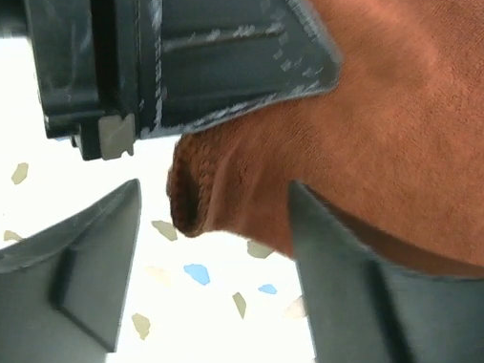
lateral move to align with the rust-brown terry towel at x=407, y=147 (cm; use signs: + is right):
8.4
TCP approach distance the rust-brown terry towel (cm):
2.0
